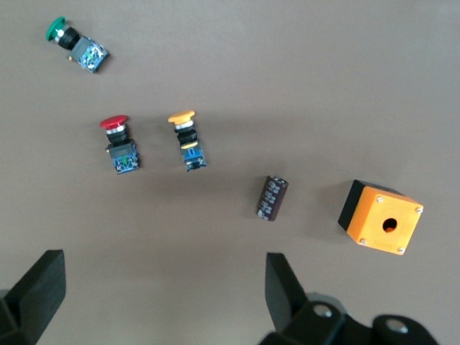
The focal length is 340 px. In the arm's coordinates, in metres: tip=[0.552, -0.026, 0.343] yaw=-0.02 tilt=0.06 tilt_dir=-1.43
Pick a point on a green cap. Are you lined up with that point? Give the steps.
Green cap: pixel (58, 24)
Where the gripper would land: (178, 139)
Error right in the picture: about -0.152 m
Error up in the picture: about 0.155 m
Picture right, in the arm's axes = (cos(yaw), sin(yaw)) = (cos(-0.02), sin(-0.02)) = (1.000, -0.020)
Picture up, in the arm's axes = (-sin(yaw), cos(yaw)) = (0.020, 1.000)
Move = error right * picture right + error up * picture up = -0.152 * (1.000, -0.020) + 0.155 * (0.020, 1.000) = (-0.149, 0.158) m
New position = tip + move = (0.552, -0.026) + (-0.149, 0.158) = (0.403, 0.132) m
Distance to move = sqrt((-0.149)^2 + 0.158^2) = 0.217 m
Lined up (within 0.02 m)? 0.217 >= 0.02, so no
